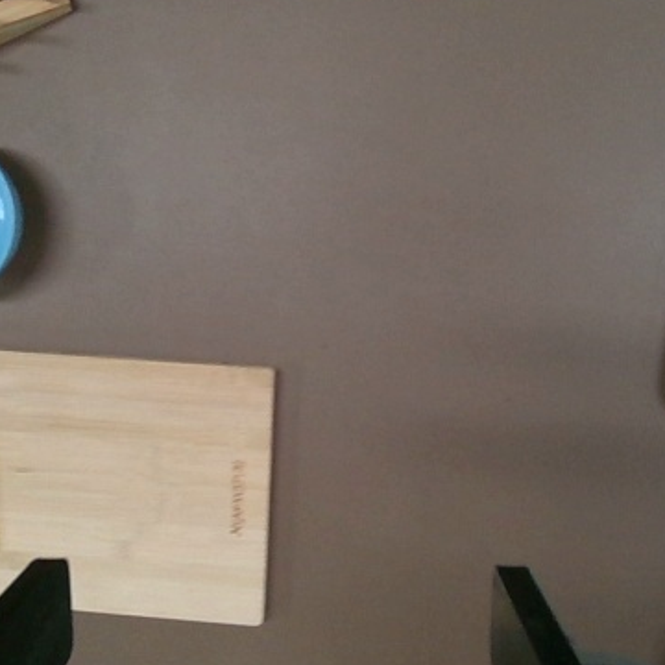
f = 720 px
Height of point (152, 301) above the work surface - 0.0 cm.
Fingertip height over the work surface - 46.9 cm.
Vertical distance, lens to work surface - 62.4 cm.
